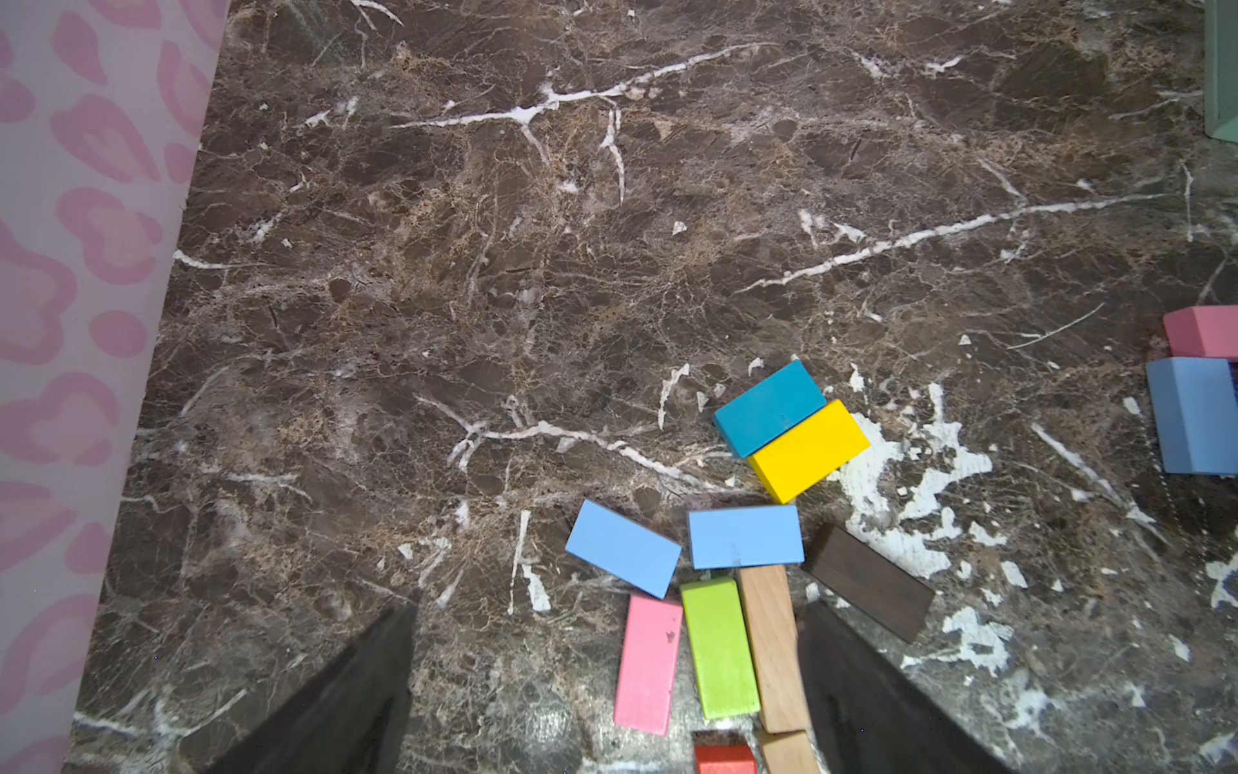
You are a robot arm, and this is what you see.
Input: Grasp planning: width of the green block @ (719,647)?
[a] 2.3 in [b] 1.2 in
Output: b
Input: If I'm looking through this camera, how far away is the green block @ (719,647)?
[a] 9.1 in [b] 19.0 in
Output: a
